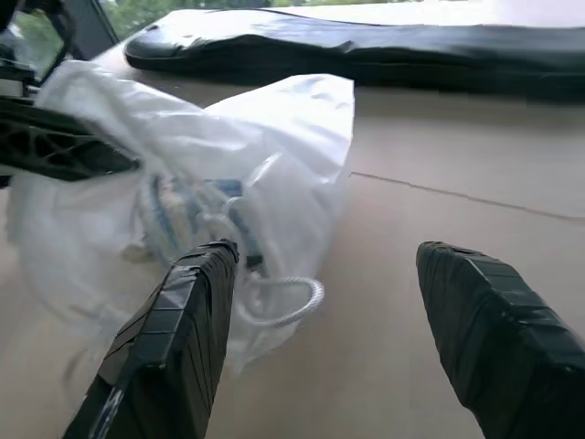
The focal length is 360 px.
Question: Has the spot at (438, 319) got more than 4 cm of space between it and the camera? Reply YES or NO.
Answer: YES

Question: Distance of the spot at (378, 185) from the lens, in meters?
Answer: 0.263 m

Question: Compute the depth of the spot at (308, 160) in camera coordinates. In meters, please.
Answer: 0.157 m

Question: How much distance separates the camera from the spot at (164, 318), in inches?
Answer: 2.4 in

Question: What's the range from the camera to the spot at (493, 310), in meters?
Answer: 0.065 m

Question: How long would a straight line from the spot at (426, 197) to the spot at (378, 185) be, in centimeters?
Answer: 3.5 cm

